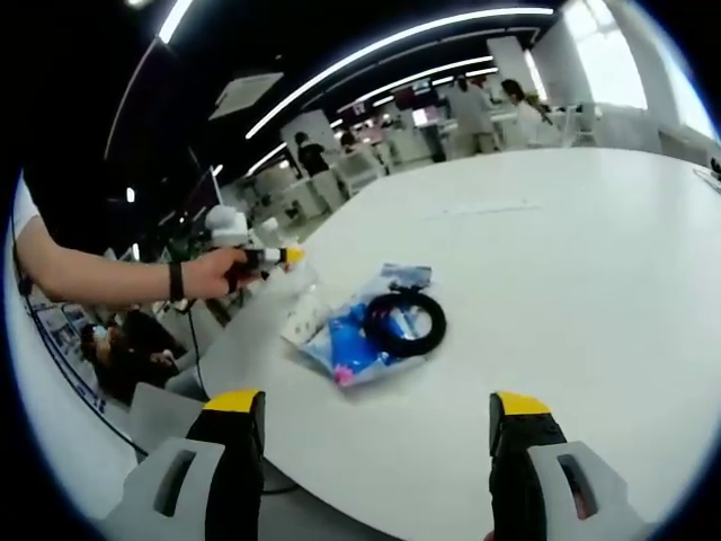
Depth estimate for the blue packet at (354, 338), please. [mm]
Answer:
I'd estimate 314 mm.
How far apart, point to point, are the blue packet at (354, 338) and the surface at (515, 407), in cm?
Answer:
Somewhere around 25.1 cm.
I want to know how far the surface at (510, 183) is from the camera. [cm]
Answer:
Looks like 54.9 cm.
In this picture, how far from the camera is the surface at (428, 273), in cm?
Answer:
The surface at (428, 273) sits about 35.9 cm away.
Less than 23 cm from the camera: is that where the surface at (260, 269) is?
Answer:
nope
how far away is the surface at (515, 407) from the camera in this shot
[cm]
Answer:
Maybe 7.9 cm.
